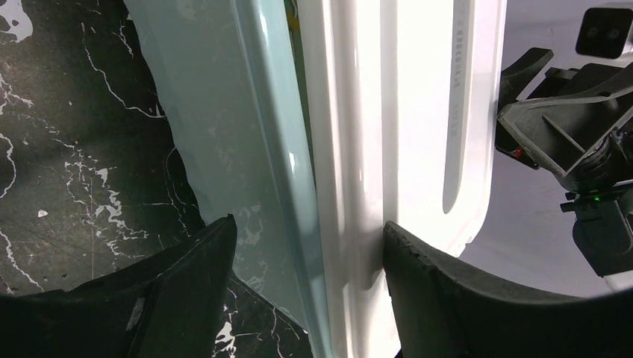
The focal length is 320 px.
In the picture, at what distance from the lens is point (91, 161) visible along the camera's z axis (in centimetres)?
19.1

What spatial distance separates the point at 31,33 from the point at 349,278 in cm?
19.6

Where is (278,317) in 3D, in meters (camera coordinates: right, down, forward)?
(-0.036, 0.149, 0.354)

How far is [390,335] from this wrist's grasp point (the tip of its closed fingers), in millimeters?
75

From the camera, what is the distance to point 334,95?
109mm

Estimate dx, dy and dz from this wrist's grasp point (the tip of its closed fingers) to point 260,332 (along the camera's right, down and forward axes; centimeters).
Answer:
(-5.0, 14.1, 18.9)

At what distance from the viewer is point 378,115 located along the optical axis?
12.1 centimetres

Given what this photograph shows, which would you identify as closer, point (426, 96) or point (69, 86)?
point (426, 96)

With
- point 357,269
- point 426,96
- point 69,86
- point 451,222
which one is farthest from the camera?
point 451,222

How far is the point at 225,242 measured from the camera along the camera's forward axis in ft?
0.42

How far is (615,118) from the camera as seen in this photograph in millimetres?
240

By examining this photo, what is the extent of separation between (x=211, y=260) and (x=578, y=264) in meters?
0.70

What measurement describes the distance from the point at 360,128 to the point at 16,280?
0.20 meters

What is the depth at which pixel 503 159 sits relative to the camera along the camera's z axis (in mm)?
567

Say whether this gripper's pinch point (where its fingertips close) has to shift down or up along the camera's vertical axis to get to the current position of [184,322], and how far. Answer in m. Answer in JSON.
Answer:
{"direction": "down", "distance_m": 0.021}

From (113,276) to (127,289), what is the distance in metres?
0.02

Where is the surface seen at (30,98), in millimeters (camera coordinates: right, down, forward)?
(-145, -43, 165)

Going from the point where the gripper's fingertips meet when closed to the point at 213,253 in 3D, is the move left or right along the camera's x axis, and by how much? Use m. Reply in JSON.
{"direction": "left", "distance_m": 0.031}

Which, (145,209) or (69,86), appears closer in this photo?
(69,86)

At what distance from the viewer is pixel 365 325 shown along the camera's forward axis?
141 millimetres

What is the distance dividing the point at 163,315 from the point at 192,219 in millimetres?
185

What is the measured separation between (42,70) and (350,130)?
16.8cm

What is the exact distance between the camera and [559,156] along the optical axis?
0.25m

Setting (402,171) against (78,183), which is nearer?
(402,171)

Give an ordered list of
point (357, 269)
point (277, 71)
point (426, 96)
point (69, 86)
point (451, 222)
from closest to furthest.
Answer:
point (277, 71)
point (357, 269)
point (426, 96)
point (69, 86)
point (451, 222)

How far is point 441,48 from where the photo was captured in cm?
15.8

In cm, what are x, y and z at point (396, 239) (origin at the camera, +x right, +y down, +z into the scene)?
(3.1, 2.1, 11.7)
